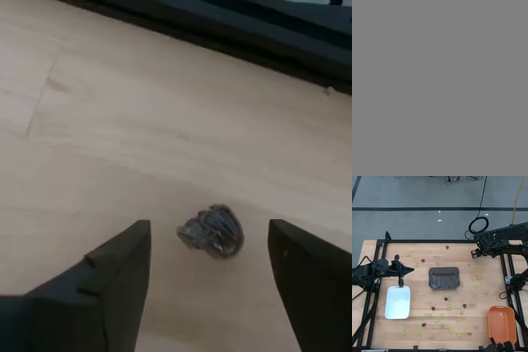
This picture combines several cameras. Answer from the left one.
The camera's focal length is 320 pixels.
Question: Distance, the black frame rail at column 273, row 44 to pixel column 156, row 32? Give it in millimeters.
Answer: Approx. 54 mm

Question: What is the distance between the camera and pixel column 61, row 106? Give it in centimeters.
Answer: Approx. 13.9 cm

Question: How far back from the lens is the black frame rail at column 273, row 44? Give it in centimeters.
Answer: Approx. 13.8 cm

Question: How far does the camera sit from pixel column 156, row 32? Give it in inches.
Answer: Approx. 5.9 in

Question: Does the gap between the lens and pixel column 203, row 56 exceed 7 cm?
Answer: Yep

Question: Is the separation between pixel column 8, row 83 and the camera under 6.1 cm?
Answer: Nope

